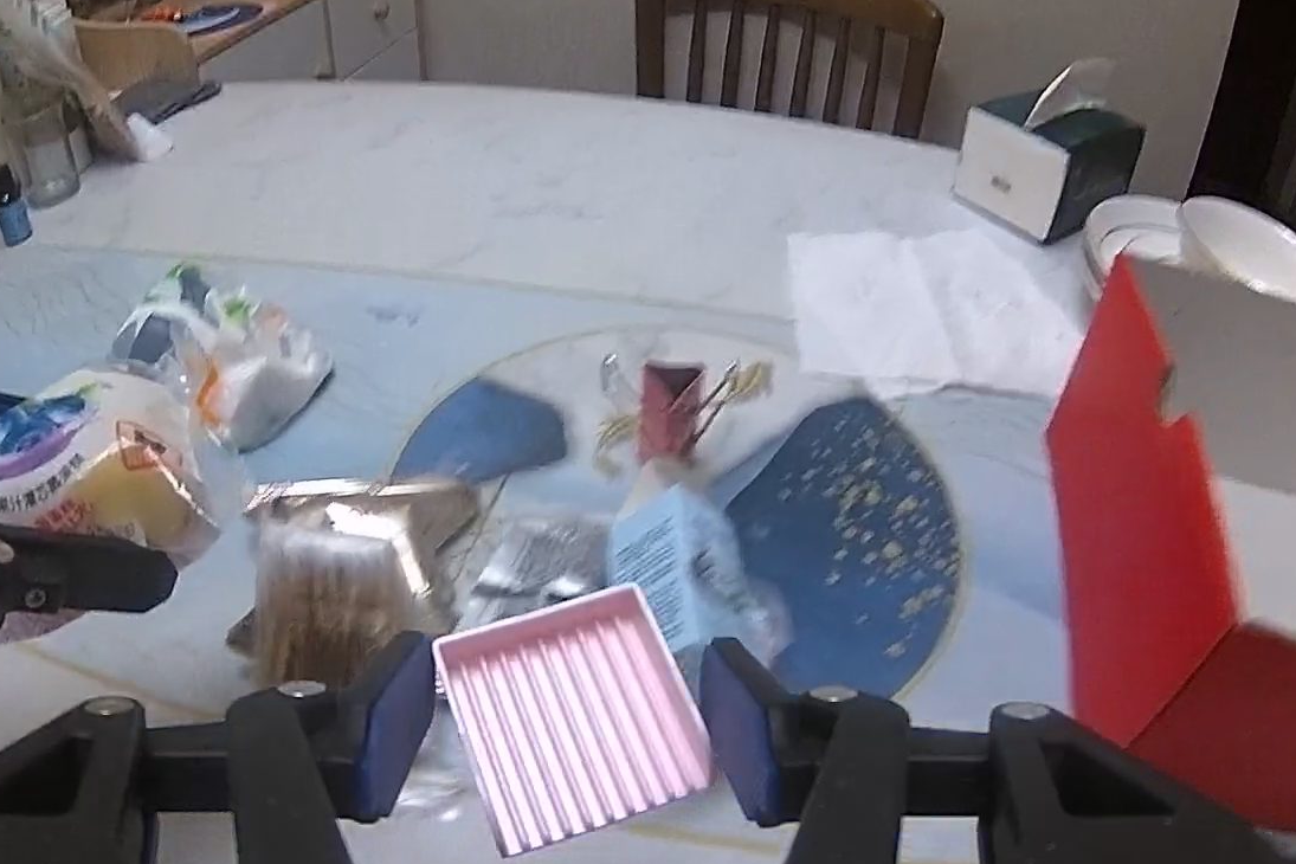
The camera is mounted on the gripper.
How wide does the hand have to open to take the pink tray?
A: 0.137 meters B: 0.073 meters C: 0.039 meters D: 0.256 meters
C
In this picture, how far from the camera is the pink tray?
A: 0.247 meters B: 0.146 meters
B
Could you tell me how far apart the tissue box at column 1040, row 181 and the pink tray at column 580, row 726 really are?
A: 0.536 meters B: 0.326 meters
A
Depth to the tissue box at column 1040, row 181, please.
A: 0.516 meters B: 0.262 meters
A
